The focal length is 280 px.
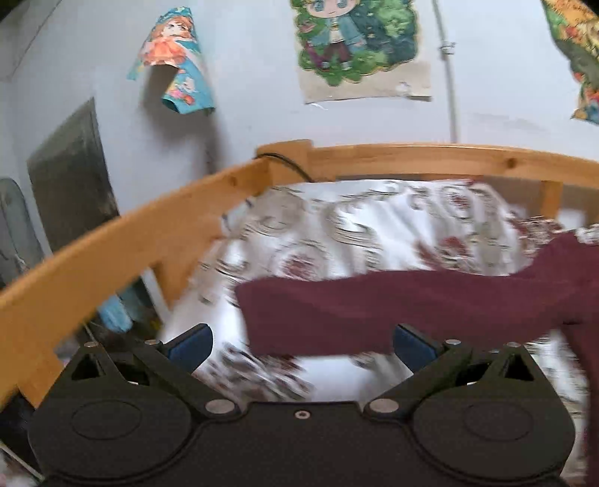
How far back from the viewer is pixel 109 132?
0.689 meters

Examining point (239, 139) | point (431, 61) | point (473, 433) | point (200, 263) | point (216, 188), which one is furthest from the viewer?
point (239, 139)

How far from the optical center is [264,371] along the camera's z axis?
19.7cm

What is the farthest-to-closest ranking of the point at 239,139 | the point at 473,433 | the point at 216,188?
the point at 239,139
the point at 216,188
the point at 473,433

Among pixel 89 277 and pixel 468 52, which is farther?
pixel 468 52

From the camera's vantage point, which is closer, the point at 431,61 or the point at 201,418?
the point at 201,418

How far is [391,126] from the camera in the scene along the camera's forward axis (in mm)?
479

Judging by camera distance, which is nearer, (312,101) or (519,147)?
(519,147)

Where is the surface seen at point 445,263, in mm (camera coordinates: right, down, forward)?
(168, 5, 300)

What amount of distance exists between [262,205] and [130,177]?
25.50 inches

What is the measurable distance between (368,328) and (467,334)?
0.104 metres

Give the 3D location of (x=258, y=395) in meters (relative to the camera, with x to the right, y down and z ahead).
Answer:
(-0.032, 0.097, 0.180)

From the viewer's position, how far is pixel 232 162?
2.015ft

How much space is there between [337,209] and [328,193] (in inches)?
1.81

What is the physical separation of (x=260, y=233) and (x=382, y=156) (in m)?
0.274

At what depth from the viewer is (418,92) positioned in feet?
1.410

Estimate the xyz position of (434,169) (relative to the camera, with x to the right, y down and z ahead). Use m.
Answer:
(0.227, -0.154, 0.430)

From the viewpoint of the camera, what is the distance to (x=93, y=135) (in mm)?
697

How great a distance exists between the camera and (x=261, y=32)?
44.7 cm

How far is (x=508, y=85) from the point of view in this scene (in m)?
0.355

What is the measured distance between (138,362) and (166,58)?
558 millimetres

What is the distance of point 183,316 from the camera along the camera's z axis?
0.224 m
